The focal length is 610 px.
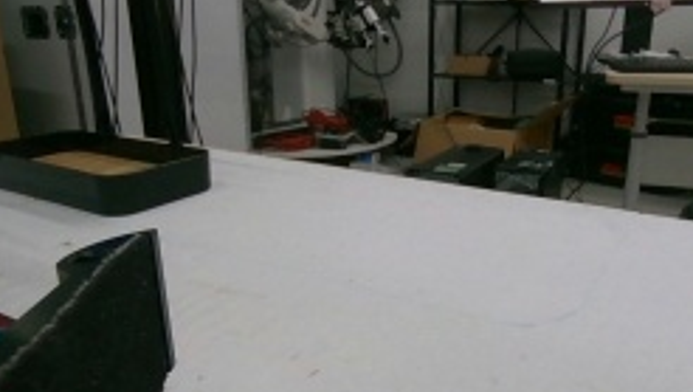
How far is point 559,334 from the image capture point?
0.860ft

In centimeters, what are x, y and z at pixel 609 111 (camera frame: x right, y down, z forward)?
(117.0, -37.5, 267.2)

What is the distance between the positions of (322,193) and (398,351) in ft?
0.791

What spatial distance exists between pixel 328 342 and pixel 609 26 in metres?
3.050

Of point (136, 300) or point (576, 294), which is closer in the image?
point (136, 300)

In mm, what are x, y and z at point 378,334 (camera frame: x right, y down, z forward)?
(15, 61, 268)

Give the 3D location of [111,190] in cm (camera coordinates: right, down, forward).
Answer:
(-16.1, -0.3, 43.3)

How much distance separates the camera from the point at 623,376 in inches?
9.01

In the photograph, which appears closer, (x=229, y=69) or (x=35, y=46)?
(x=35, y=46)

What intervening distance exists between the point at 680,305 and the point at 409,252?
0.147 m

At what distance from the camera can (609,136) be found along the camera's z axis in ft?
8.858

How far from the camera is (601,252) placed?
35.1 centimetres

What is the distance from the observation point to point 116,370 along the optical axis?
0.078m

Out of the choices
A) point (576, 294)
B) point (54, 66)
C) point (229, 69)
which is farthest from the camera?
point (229, 69)

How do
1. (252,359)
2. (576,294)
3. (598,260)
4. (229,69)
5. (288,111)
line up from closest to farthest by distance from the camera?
(252,359), (576,294), (598,260), (229,69), (288,111)

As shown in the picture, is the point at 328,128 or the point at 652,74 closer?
the point at 652,74

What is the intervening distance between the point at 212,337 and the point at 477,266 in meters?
0.149

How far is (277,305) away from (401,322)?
0.205 feet

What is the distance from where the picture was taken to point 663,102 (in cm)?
250.6

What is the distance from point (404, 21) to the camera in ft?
11.546

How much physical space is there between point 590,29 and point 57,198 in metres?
2.988

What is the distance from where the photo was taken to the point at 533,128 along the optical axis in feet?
8.653

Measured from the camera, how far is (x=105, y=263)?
7.7 centimetres
